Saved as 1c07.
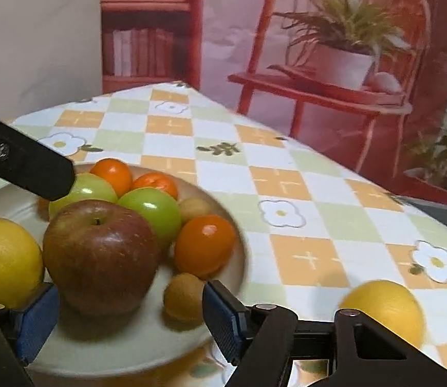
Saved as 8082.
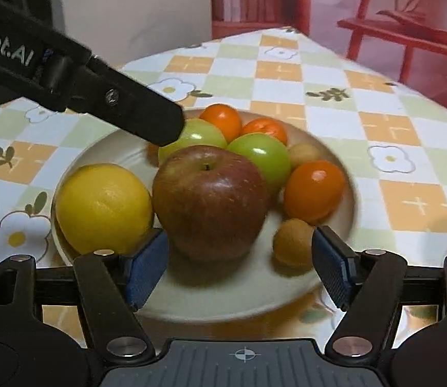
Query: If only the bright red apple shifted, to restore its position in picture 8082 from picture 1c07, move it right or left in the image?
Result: right
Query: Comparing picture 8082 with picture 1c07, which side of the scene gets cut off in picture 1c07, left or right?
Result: left
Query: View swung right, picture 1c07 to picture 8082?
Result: no
